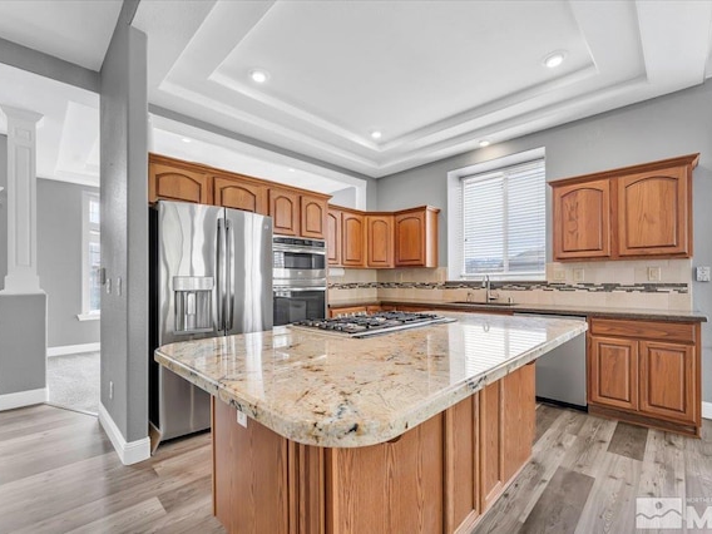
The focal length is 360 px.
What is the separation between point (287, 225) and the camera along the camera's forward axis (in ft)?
12.7

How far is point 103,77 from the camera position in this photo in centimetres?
298

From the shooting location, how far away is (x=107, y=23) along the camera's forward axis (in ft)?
8.44

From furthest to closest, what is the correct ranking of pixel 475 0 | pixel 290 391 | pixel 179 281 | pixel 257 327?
pixel 257 327, pixel 179 281, pixel 475 0, pixel 290 391

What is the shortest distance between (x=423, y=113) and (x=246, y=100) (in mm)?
1811

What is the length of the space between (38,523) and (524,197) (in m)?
4.75

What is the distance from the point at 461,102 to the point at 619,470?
328 centimetres

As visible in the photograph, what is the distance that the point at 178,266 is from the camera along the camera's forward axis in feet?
8.78

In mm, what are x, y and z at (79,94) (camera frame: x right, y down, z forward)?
(-2315, -1446, 3073)

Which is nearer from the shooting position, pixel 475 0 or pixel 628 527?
pixel 628 527

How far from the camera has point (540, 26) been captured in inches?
98.2

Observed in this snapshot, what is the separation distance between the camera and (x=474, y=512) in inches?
60.5

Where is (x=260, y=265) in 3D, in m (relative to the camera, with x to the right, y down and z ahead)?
(-0.85, -0.02, 3.21)

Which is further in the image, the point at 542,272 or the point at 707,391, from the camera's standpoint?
the point at 542,272

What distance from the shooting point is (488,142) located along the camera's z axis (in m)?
4.20

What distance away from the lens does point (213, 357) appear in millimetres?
1216

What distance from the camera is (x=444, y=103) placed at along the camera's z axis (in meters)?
3.61

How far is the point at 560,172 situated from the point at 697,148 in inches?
41.5

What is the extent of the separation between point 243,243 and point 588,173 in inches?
131

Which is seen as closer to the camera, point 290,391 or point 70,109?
point 290,391

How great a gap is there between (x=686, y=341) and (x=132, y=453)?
391 centimetres

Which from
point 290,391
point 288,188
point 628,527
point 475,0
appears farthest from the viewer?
point 288,188

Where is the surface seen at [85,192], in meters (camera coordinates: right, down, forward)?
(-4.32, -1.20, 5.87)
